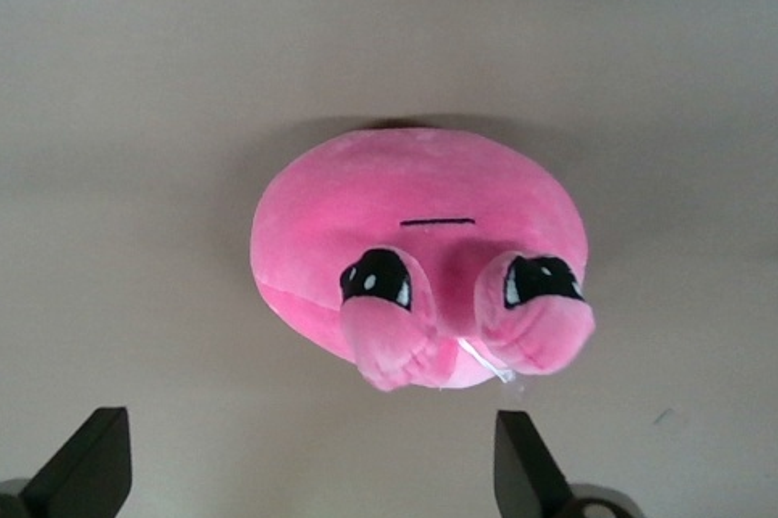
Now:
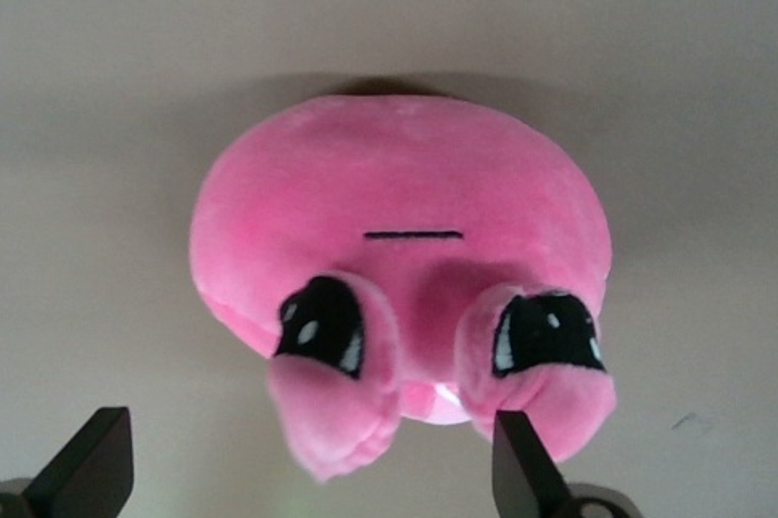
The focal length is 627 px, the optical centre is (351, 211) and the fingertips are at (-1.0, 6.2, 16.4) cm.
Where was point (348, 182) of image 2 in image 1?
[386, 185]
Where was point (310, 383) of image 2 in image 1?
[375, 312]
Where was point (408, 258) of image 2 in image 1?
[435, 238]
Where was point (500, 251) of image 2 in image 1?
[503, 232]
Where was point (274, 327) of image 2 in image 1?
[332, 298]
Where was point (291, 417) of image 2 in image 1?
[362, 339]
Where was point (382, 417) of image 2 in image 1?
[428, 338]
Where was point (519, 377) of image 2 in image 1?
[524, 307]
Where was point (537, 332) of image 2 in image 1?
[534, 277]
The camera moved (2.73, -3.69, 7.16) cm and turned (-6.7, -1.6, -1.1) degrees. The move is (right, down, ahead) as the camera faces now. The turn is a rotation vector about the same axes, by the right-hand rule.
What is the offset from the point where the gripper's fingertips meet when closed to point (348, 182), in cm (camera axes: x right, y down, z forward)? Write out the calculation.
In image 1: (386, 185)
Lens distortion: small
Without the rotation = (386, 185) rotated by (6.7, 1.6, 1.1) degrees = (405, 112)
Shift in y = 112 - 182 = -70 px
Pixels from centre = 112 - 211 = -99 px
Depth = (focal length · move down - pixels from centre · move ahead) / shift = (627 · (-3.69) - (-99) · 7.16) / (-70) = (-2313.63 - (-708.84)) / (-70) = -1604.79 / (-70) = 22.9 cm
Right of the camera = (x - centre x) · depth / focal length = (348 - 351) · 22.9 / 627 = -0.1 cm
Down from the camera = (y - centre y) · depth / focal length = (182 - 211) · 22.9 / 627 = -1.1 cm
From the fingertips = (right, down, depth) - fingertips = (-0.1, -1.1, 22.9) - (-1.0, 6.2, 16.4) = (0.9, -7.3, 6.5) cm
Between the fingers? no
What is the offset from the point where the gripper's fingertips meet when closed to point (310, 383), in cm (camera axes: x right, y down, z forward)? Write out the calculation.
In image 1: (375, 312)
Lens distortion: small
Without the rotation = (375, 312) rotated by (6.7, 1.6, 1.1) degrees = (391, 239)
Shift in y = 239 - 383 = -144 px
Pixels from centre = 239 - 211 = 28 px
Depth = (focal length · move down - pixels from centre · move ahead) / shift = (627 · (-3.69) - 28 · 7.16) / (-144) = (-2313.63 - 200.48) / (-144) = -2514.11 / (-144) = 17.5 cm
Right of the camera = (x - centre x) · depth / focal length = (310 - 351) · 17.5 / 627 = -1.1 cm
Down from the camera = (y - centre y) · depth / focal length = (383 - 211) · 17.5 / 627 = 4.8 cm
From the fingertips = (right, down, depth) - fingertips = (-1.1, 4.8, 17.5) - (-1.0, 6.2, 16.4) = (-0.1, -1.4, 1.1) cm
Between the fingers? maybe
